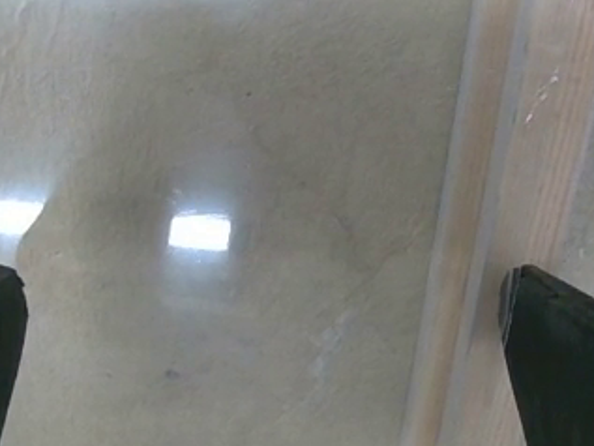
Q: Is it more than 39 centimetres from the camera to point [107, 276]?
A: No
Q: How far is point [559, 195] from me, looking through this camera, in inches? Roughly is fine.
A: I'd say 7 inches.
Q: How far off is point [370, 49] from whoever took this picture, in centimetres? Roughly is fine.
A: The depth is 16 centimetres.
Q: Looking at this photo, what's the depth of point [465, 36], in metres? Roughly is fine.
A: Depth: 0.16 metres.
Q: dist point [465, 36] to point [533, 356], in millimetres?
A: It's about 64 millimetres.
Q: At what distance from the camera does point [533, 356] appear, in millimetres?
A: It's about 134 millimetres away.
